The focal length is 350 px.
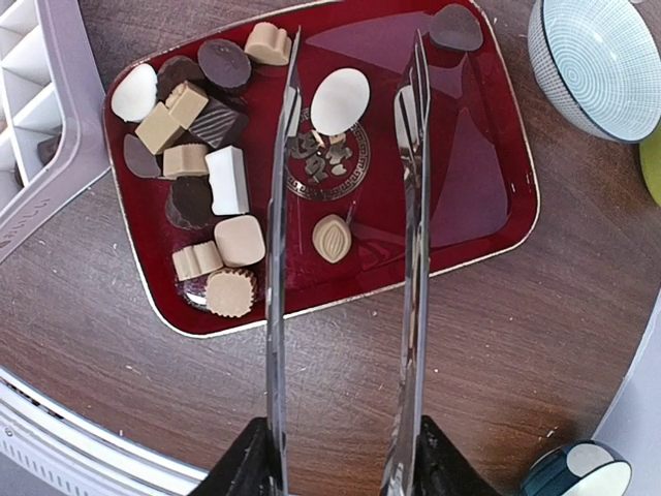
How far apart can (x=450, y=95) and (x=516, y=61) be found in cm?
6.2

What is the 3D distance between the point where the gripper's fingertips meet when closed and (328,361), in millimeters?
125

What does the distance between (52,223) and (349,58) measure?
230mm

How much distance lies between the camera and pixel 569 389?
0.767ft

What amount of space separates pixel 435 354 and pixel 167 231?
0.615ft

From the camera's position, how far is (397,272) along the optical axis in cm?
19.8

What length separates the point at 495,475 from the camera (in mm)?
242

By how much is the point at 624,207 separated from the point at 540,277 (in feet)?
0.340

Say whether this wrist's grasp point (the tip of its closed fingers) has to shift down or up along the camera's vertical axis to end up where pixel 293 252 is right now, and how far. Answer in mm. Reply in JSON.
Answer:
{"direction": "up", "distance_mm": 50}

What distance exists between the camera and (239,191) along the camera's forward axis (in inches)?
7.04

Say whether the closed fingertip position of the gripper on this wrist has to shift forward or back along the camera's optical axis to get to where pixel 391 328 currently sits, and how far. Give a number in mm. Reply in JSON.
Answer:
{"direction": "forward", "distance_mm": 123}

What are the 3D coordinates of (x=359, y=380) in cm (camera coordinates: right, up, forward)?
(1.6, -8.9, 21.9)

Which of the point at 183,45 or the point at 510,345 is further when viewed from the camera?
the point at 510,345

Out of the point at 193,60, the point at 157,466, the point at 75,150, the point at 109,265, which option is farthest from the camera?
the point at 157,466

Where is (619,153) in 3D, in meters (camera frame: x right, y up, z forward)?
(0.225, 0.073, 0.208)

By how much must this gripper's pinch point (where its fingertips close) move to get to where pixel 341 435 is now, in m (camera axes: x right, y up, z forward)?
(0.002, -0.081, 0.132)

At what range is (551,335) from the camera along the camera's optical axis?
22.4cm

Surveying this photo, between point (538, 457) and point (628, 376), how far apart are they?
0.118 m

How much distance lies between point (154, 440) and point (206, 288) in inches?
5.92

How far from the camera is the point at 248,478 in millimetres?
65

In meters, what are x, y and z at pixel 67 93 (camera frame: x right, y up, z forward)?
(-0.143, 0.081, 0.137)

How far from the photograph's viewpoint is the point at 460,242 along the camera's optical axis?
8.16 inches

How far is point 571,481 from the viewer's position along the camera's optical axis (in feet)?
0.595

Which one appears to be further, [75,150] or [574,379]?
[574,379]

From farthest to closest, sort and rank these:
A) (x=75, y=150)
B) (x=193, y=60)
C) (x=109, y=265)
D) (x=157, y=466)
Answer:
1. (x=157, y=466)
2. (x=109, y=265)
3. (x=193, y=60)
4. (x=75, y=150)

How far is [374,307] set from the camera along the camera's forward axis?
0.212 m
